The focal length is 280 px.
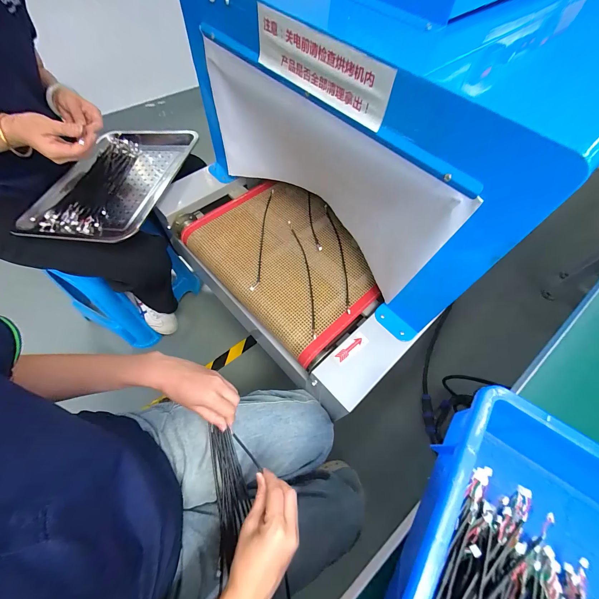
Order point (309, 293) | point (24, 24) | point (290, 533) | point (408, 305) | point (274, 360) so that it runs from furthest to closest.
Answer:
point (274, 360), point (24, 24), point (309, 293), point (408, 305), point (290, 533)

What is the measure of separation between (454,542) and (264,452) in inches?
11.82

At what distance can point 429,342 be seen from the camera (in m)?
1.087

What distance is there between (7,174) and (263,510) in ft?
2.572

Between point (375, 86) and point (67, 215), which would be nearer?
point (375, 86)

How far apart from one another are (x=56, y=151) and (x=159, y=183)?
18.9 centimetres

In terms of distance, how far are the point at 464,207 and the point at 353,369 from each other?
0.280 meters

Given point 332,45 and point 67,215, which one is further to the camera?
point 67,215

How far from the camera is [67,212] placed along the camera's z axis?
60.9 cm

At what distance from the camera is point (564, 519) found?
0.279 meters

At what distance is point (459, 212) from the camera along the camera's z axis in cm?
31.2

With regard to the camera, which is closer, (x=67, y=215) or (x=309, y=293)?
(x=309, y=293)

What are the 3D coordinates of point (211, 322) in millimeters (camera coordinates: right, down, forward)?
(-350, 91, 1114)

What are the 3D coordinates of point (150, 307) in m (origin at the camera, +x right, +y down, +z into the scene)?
(-0.500, 0.028, 0.939)

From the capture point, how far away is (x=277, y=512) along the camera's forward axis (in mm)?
299

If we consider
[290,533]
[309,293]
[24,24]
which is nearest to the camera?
[290,533]

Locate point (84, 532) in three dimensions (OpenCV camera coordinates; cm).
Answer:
(-18.8, 20.4, 24.5)

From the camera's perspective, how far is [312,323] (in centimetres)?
51.0

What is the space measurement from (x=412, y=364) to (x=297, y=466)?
29.35 inches

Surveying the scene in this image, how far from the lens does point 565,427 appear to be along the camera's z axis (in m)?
0.253

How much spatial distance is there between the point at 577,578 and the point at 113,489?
1.448 ft

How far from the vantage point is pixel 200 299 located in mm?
1161

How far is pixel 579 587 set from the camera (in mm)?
243
